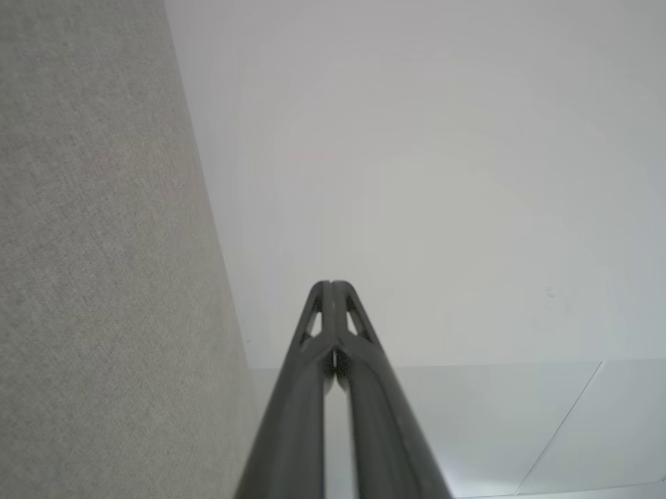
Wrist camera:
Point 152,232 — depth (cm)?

It's about 27 cm away.

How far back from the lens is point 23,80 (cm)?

Depth: 16 cm.

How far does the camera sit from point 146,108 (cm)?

Its depth is about 27 cm.

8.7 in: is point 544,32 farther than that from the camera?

Yes.

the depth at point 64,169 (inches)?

Close to 7 in.

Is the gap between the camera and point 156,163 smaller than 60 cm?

Yes.

